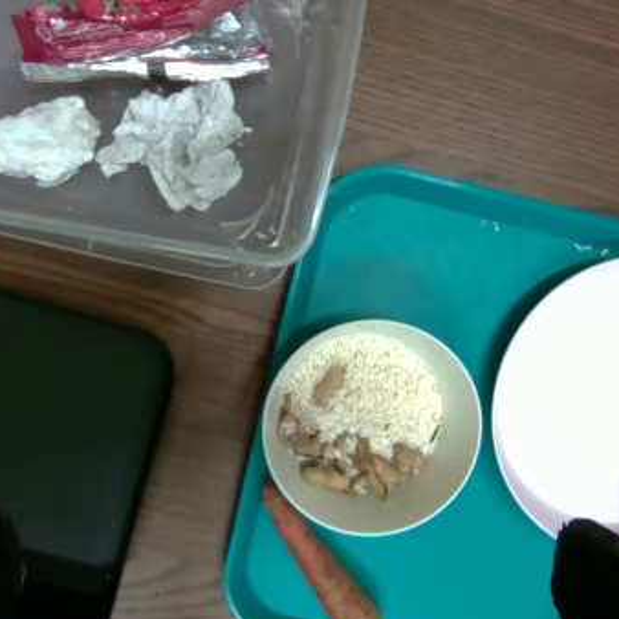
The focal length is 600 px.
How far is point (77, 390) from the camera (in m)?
0.358
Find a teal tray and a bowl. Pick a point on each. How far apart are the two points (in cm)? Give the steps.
Teal tray: pixel (440, 255), depth ≈ 36.2 cm
Bowl: pixel (358, 515), depth ≈ 33.9 cm
Difference in the image plane ≈ 16.0 cm
Depth difference = 36.2 − 33.9 = 2.3 cm
Straight-line distance = √(difference in the image plane² + depth difference²) = √(16.0² + 2.3²) = 16.2 cm
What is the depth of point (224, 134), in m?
0.317
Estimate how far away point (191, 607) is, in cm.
37.6
